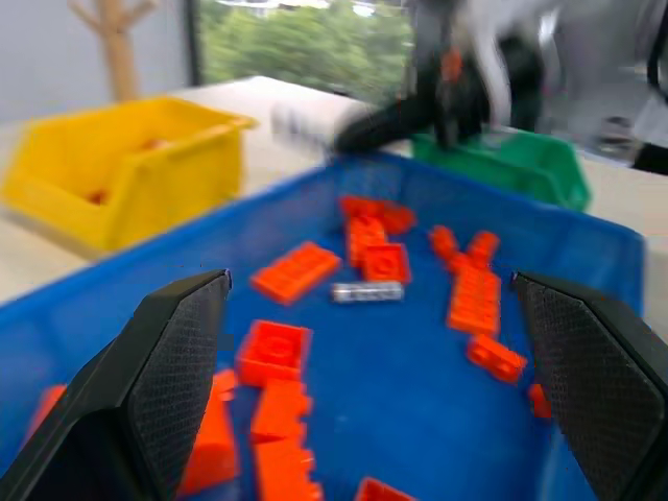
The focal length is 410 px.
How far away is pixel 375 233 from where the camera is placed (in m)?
0.34

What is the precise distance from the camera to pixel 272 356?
213mm

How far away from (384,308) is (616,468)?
0.21m

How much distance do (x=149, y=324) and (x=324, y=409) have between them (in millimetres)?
159

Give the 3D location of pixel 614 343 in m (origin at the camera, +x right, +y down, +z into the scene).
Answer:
(0.045, 0.015, 0.066)

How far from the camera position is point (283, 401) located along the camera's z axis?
197 mm

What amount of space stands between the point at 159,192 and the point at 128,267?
0.363 ft

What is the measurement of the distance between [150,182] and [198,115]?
0.432ft

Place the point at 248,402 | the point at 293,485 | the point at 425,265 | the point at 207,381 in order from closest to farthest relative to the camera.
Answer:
the point at 207,381 < the point at 293,485 < the point at 248,402 < the point at 425,265

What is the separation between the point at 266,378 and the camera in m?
0.21

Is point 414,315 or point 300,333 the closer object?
point 300,333

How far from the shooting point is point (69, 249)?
0.31m

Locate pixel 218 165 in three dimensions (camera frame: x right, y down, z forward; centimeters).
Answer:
(-10.1, -7.5, 35.4)

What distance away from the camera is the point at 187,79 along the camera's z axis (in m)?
0.92

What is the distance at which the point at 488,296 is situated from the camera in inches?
11.16

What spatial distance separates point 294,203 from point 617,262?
228 millimetres

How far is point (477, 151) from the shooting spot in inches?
13.89

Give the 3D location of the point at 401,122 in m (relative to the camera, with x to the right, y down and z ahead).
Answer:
(0.050, -0.099, 0.315)

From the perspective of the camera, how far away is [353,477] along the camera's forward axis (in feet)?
0.60

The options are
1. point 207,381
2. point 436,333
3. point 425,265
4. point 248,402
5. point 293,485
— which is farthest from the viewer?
point 425,265

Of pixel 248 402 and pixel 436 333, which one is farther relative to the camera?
pixel 436 333

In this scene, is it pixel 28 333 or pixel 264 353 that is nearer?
pixel 28 333

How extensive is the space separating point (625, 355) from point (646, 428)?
0.01 m
